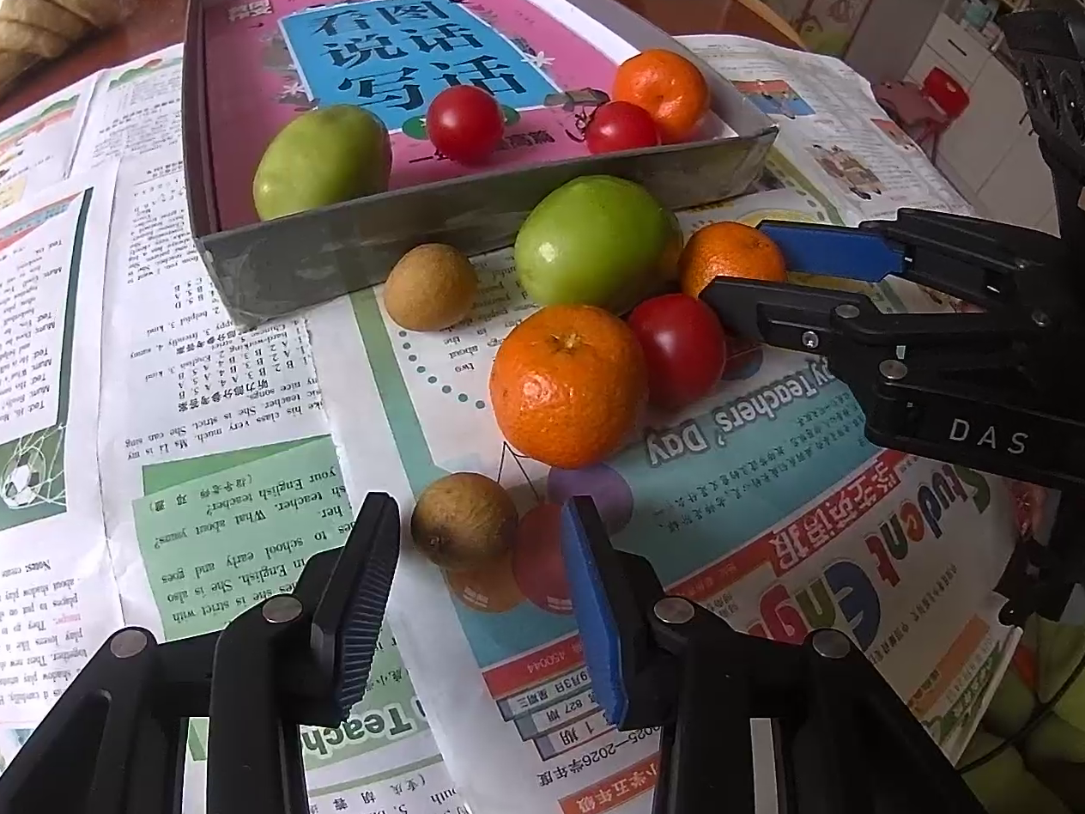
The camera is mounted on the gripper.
Always grabbing the rightmost remaining item in view, which of the green fruit @ (330, 154) or the orange @ (569, 379) gets picked second?
Options: the green fruit | the orange
the green fruit
To move the green fruit @ (330, 154) toward the frame edge it is already nearest, should the wrist yaw right or left?
Options: left | right
right
Were the photo printed and hung upside down on a wall, which of the orange @ (569, 379) or the green fruit @ (330, 154) would be seen nearer the floor?
Options: the orange | the green fruit
the green fruit
If y counts upward from the bottom of the image, does max(y of the tomato @ (678, 332), y of the green fruit @ (330, 154)) equal the y of the tomato @ (678, 332)?
Options: no | yes
no
